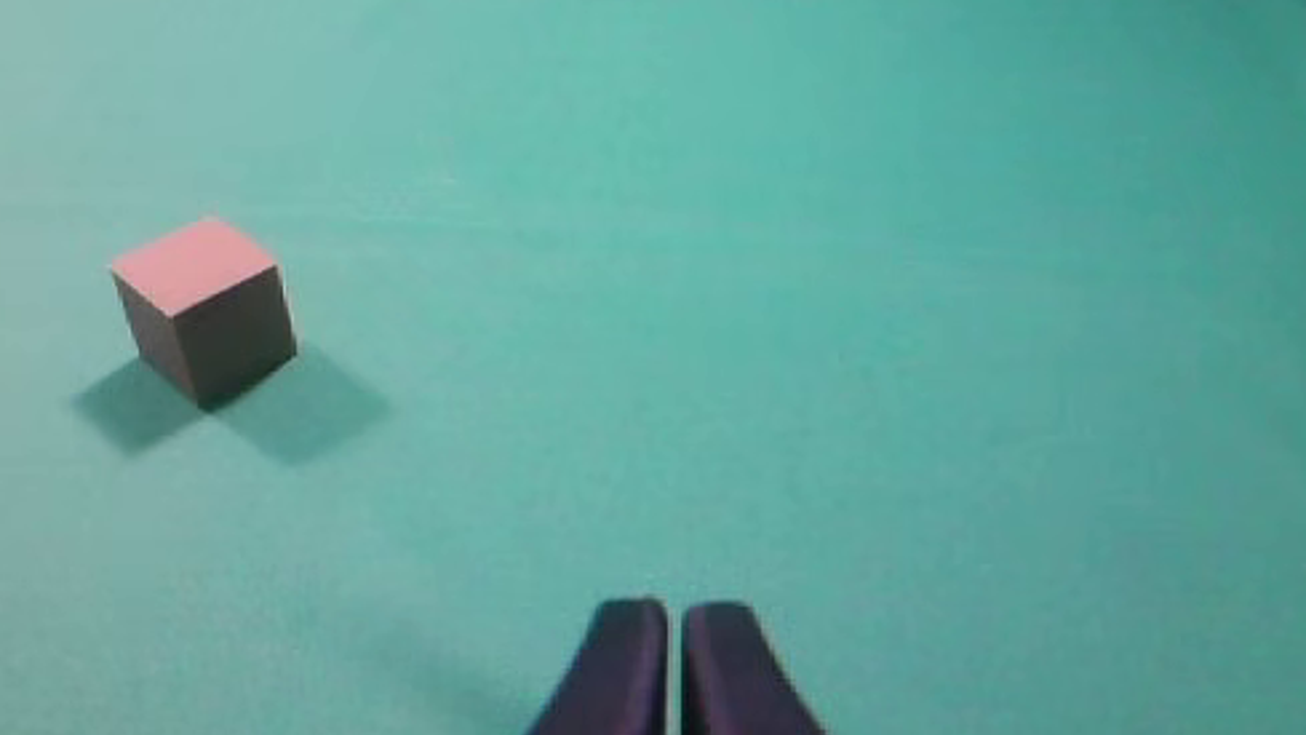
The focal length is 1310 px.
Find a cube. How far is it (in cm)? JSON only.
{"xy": [201, 289], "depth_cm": 32.6}
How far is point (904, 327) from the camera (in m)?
0.35
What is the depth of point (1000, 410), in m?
0.33
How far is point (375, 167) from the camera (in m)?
0.43
